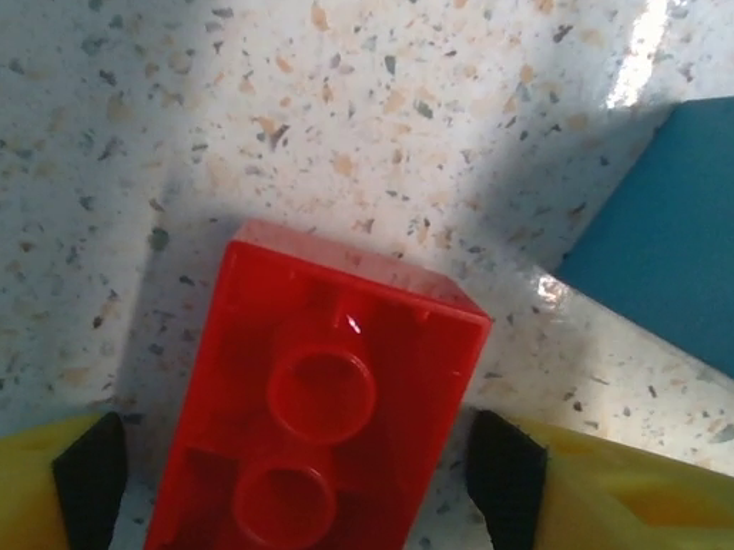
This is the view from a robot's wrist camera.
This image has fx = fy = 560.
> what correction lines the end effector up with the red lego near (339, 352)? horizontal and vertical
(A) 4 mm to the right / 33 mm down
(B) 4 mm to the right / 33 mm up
(B)
